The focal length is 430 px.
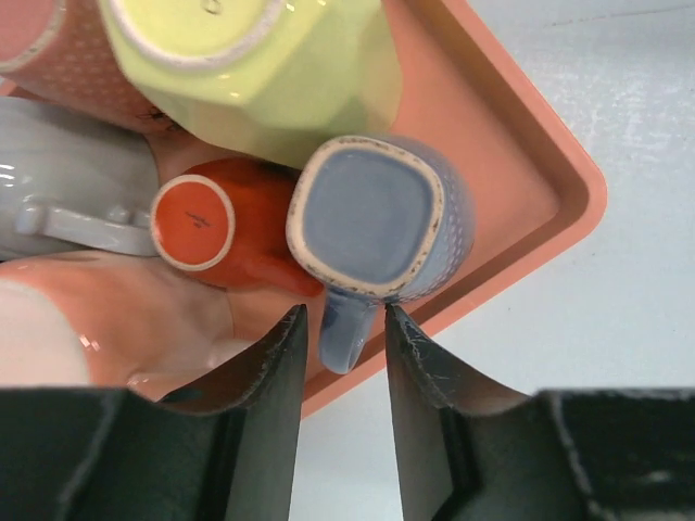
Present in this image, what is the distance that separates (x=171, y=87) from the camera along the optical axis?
11.0cm

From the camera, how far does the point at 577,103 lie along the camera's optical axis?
197 millimetres

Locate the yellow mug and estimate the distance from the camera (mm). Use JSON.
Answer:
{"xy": [261, 76], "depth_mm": 106}

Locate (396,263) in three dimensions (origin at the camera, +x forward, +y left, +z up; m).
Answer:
(0.124, -0.013, 0.000)

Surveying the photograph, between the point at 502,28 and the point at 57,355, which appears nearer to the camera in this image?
the point at 57,355

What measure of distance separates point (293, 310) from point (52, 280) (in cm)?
9.0

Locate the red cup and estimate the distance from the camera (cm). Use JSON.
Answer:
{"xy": [193, 221], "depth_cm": 17.0}

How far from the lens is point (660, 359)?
201 mm

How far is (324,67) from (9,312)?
0.14 meters

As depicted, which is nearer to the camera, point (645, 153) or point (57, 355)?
point (57, 355)

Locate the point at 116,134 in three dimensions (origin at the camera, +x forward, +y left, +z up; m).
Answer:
(0.212, 0.118, 0.065)

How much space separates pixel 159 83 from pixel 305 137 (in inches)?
1.83

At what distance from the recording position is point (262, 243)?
0.18 m

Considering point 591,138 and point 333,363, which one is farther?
point 591,138

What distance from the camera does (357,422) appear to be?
0.23m

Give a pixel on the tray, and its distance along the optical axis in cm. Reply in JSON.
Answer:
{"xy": [543, 185], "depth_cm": 19.0}

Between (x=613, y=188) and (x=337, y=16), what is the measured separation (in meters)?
0.16

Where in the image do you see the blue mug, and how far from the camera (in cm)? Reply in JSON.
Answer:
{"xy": [369, 217], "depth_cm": 12.4}

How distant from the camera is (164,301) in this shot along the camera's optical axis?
18.2cm

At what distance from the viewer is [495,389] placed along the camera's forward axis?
0.08m

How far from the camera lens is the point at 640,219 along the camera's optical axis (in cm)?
19.7
